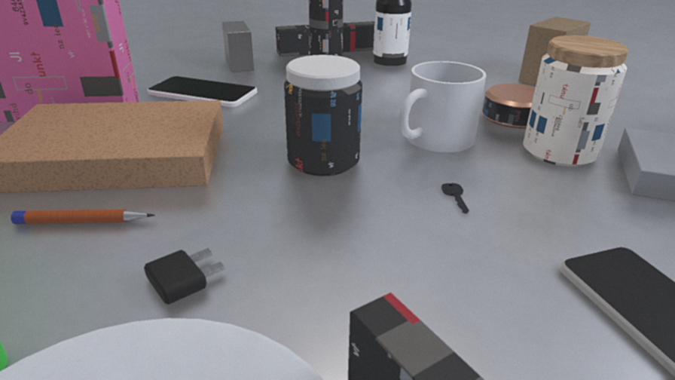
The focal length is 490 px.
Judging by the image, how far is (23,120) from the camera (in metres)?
0.560

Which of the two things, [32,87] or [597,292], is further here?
[32,87]

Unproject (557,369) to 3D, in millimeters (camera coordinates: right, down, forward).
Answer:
(141, 115, 315)

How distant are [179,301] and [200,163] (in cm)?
17.1

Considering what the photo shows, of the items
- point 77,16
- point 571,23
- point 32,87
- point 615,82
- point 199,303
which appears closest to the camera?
point 199,303

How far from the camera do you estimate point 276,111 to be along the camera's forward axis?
683 millimetres

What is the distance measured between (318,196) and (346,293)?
142 millimetres

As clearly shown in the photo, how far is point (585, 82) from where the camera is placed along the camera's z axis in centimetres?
49.8

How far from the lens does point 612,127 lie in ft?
2.126

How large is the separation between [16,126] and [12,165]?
93 mm

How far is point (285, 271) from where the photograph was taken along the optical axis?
39.4cm

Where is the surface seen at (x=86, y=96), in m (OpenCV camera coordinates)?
(-0.324, -0.120, 0.635)

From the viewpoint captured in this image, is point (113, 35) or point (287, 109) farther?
point (113, 35)

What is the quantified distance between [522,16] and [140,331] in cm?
123.7

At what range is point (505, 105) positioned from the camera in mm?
631

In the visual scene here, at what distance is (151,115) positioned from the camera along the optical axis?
57.6 centimetres

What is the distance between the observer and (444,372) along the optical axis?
22.1 cm
